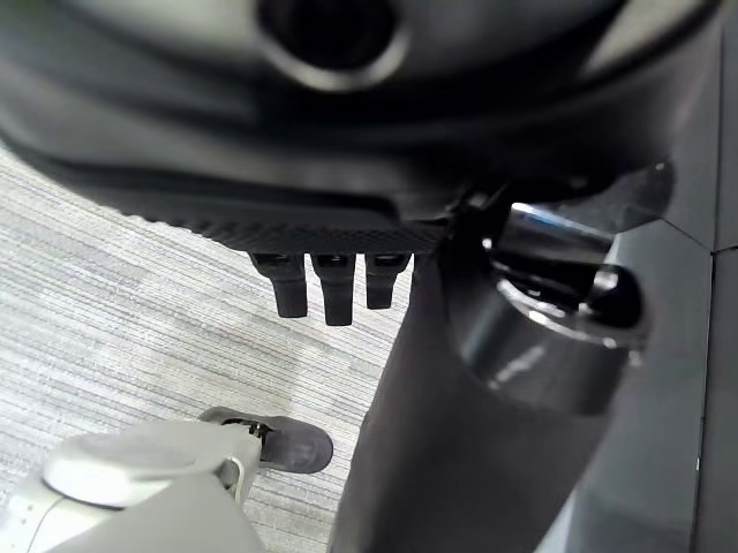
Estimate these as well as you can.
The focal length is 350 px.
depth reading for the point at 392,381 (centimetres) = 8
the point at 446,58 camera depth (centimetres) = 4
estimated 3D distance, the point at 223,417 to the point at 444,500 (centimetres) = 51
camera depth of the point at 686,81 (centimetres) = 6
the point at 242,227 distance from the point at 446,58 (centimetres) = 5
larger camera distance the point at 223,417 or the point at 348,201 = point at 223,417
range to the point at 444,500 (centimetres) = 7
